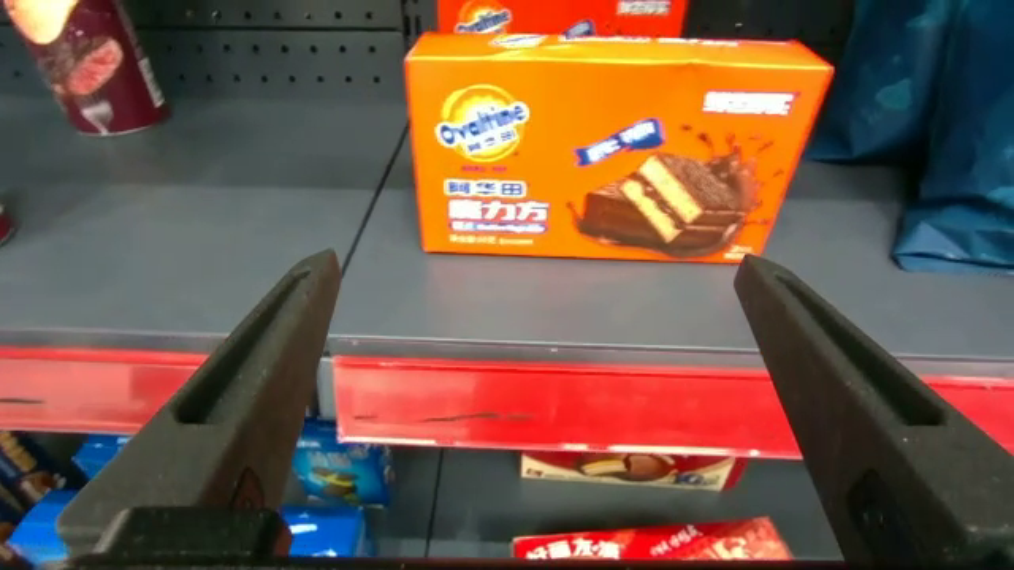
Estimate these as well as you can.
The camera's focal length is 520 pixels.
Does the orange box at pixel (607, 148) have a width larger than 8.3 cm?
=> Yes
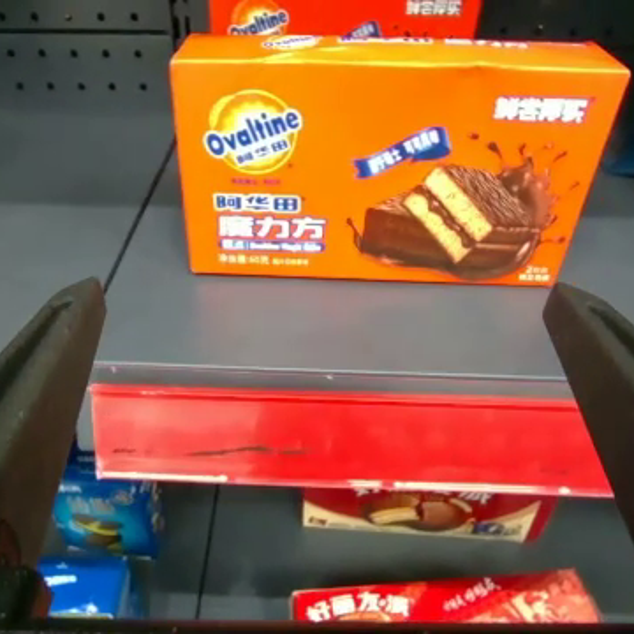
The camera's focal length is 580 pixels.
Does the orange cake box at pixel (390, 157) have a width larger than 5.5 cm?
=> Yes
